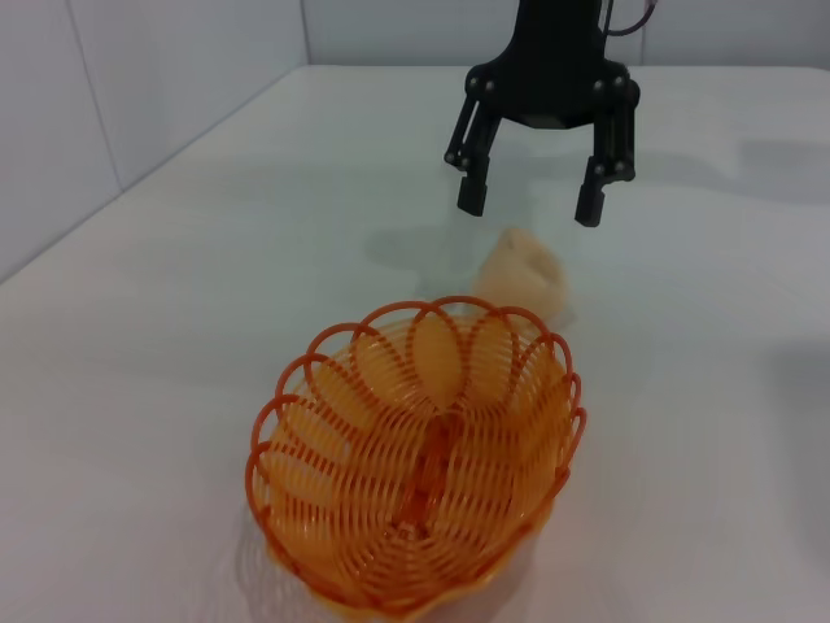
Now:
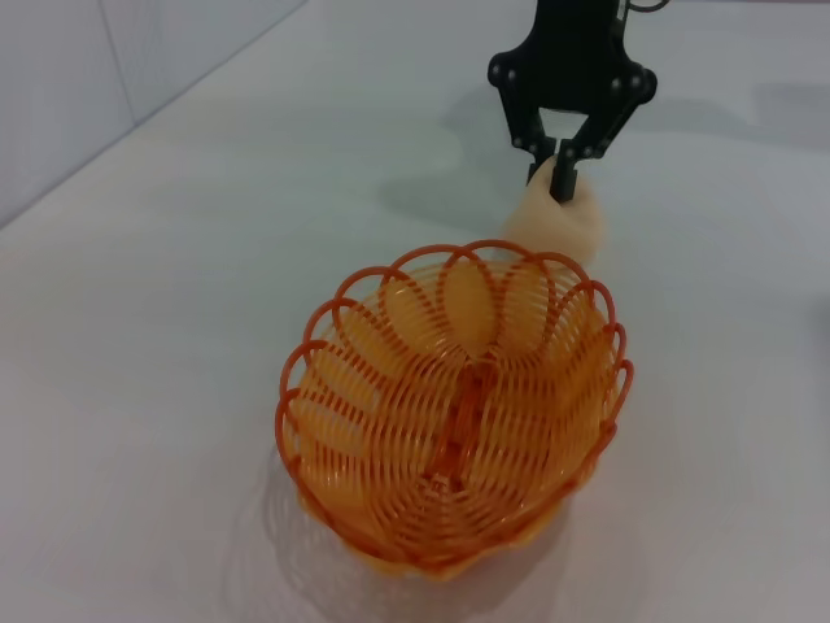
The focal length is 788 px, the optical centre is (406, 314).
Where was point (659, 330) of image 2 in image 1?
[620, 379]
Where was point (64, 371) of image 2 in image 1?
[45, 431]
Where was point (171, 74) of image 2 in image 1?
[157, 142]
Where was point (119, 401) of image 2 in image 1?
[99, 459]
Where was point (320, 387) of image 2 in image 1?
[292, 440]
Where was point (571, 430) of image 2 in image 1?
[531, 476]
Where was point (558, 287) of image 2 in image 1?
[521, 340]
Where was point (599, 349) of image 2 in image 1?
[558, 398]
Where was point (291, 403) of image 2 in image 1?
[262, 455]
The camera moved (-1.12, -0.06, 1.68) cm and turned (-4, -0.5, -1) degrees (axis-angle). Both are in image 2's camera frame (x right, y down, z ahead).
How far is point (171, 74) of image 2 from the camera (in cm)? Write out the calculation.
Match in image 1: (157, 142)
Lens distortion: small
With the camera's turn undone = (157, 142) rotated by (4, 0.5, 1) degrees = (164, 80)
Disparity in x = 164 − 171 = -7 px, too small to triangulate
Depth by eye ≈ 67.1 cm
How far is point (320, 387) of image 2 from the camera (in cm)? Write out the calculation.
Match in image 1: (292, 440)
Lens distortion: small
With the camera's turn undone = (292, 440) rotated by (4, 0.5, 1) degrees = (298, 382)
Disparity in x = 298 − 320 = -22 px
Pixels from centre = 298 − 406 = -108 px
Depth = (focal length × move right − pixels from centre × move ahead) ÷ disparity = (788 × (-1.12) − (-108) × 1.68) ÷ (-22) = (-882.56 − (-181.44)) ÷ (-22) = -701.12 ÷ (-22) = 31.9 cm
